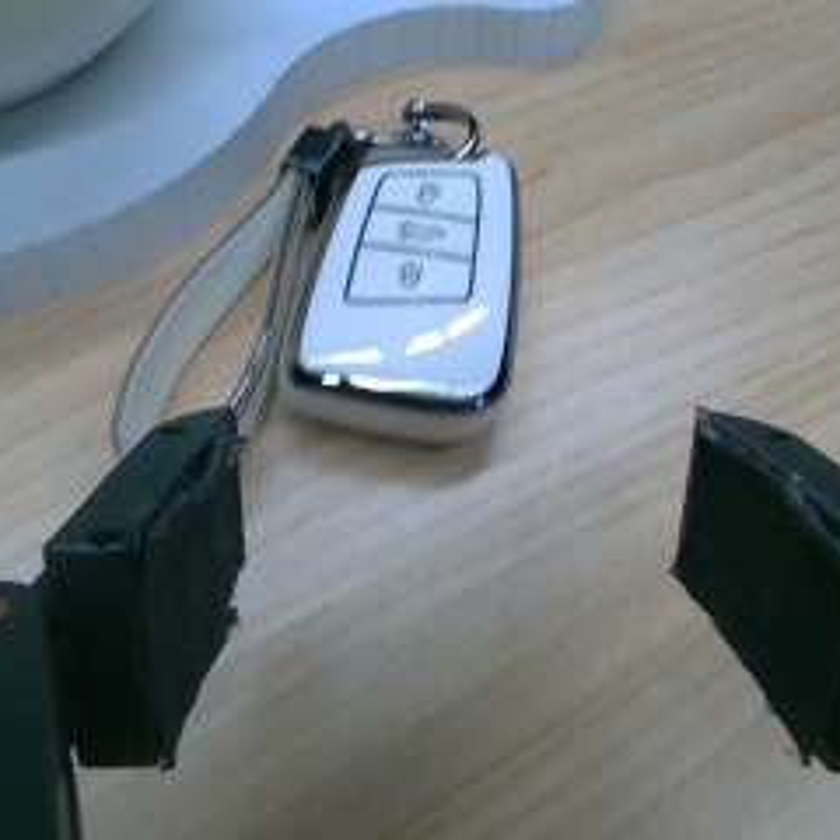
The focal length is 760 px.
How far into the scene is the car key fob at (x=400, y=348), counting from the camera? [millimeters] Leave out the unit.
133
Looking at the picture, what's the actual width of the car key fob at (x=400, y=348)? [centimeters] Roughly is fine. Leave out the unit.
4
